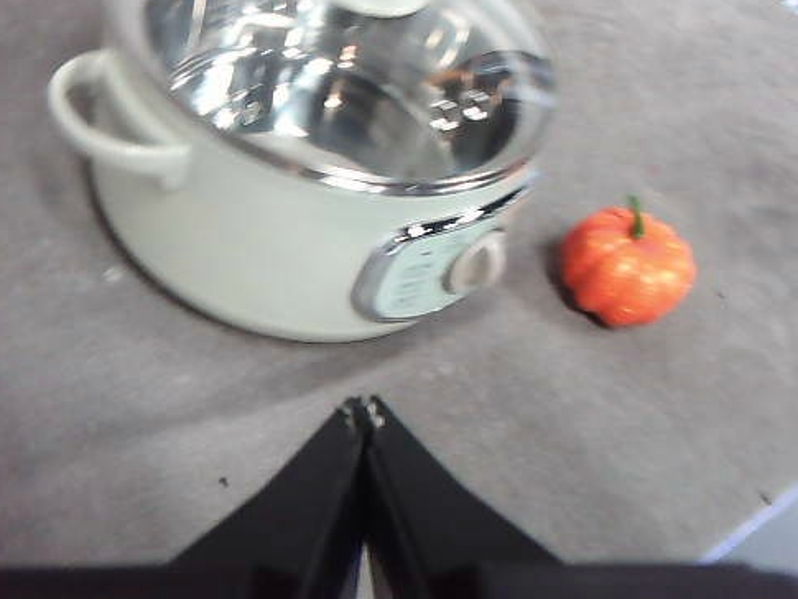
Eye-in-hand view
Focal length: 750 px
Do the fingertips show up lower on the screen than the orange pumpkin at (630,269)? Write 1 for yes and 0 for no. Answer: 1
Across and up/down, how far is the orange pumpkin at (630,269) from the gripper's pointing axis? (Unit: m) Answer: right by 0.169 m and down by 0.093 m
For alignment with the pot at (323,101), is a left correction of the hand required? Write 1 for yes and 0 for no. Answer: 1
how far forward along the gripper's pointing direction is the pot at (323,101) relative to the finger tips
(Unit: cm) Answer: 39.7 cm
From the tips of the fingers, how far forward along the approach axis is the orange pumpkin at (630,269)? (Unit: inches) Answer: 12.9 in
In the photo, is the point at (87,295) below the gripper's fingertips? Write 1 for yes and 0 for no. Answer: 0
